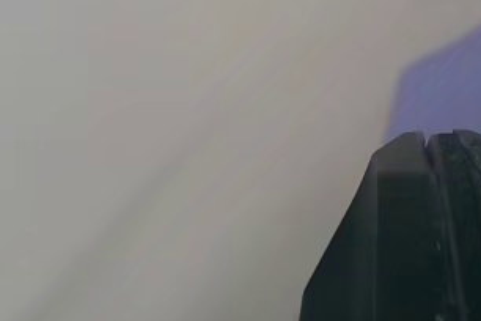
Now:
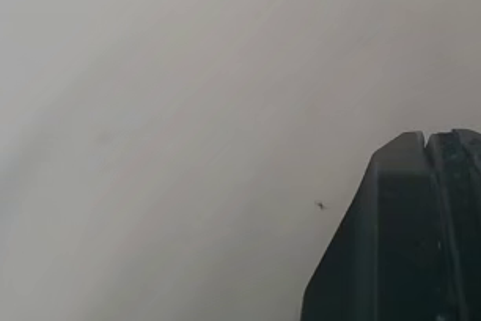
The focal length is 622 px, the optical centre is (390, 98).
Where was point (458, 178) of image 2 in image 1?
on the gripper
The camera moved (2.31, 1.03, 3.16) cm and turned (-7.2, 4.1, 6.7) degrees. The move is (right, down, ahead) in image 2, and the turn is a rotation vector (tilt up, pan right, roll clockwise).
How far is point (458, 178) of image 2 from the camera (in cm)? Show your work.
Match in image 1: it moves with the camera, so can't triangulate
Estimated depth ≈ 7.1 cm
